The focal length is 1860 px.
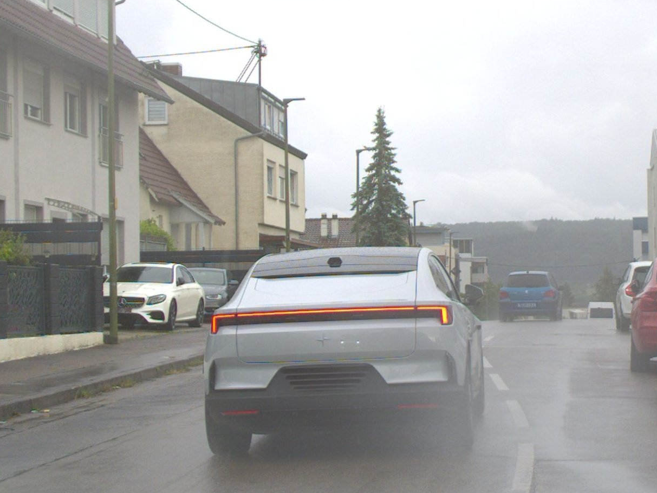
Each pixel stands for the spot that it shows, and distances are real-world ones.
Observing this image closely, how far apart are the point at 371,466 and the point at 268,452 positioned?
2.34 feet

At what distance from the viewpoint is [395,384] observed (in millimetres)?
12623

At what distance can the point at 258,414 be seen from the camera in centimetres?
1268

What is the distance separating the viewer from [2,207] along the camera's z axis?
1482 inches

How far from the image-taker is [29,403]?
19442 mm

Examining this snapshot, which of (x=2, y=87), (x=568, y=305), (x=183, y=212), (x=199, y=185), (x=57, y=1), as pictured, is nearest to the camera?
(x=2, y=87)

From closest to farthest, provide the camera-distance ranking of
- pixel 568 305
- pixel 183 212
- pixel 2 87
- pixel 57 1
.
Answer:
pixel 2 87 → pixel 57 1 → pixel 568 305 → pixel 183 212

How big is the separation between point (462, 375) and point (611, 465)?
1240 millimetres

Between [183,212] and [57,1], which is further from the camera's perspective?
[183,212]

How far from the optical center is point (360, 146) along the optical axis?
1268 centimetres

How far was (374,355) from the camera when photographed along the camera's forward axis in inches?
495

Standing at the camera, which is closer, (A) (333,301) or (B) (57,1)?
(A) (333,301)

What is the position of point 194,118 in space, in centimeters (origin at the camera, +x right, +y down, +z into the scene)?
(-499, -474, 6934)

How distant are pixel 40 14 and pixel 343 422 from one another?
1053 inches

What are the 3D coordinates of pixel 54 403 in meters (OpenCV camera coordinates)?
(-2.99, 1.71, 20.32)

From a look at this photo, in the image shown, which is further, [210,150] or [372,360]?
[210,150]

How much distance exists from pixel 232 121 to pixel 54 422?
5072 cm

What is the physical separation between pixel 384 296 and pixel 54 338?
15.7 meters

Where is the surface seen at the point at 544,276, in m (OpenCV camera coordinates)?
(6.33, 0.86, 54.30)

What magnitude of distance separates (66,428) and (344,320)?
599cm

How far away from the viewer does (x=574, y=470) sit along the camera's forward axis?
42.3 ft

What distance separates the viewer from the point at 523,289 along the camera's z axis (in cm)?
5409

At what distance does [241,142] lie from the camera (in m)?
69.0
